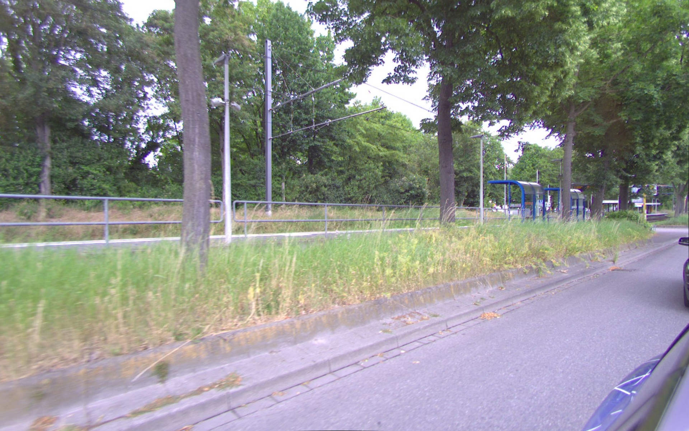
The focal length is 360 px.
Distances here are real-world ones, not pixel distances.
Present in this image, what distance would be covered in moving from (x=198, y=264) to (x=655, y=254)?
52.8 feet

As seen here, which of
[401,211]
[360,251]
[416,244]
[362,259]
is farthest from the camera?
[401,211]

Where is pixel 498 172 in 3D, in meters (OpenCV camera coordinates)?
(20.80, -4.94, 46.71)

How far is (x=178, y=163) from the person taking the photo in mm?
23468

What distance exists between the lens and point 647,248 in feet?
45.9

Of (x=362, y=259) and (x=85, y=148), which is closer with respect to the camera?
(x=362, y=259)

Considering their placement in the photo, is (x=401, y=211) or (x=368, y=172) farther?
(x=401, y=211)

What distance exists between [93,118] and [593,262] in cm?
2041

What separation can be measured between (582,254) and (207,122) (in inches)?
399

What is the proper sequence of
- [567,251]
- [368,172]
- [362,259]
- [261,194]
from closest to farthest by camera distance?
1. [362,259]
2. [567,251]
3. [261,194]
4. [368,172]

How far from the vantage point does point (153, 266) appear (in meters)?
4.16

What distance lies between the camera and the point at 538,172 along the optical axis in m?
55.8

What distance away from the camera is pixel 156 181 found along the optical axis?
22.9 m

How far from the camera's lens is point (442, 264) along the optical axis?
632 cm

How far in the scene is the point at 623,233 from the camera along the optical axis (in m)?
13.4

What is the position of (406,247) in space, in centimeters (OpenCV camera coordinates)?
(116, 60, 620)

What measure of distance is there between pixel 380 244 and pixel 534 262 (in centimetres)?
400

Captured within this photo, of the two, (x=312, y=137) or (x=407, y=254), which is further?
(x=312, y=137)

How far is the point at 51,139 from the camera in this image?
51.9 feet

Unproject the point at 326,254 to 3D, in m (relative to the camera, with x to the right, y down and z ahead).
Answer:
(-0.20, 0.61, 5.28)

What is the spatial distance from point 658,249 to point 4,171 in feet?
90.0

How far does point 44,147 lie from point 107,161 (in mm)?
2504

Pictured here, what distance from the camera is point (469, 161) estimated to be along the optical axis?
37459 mm
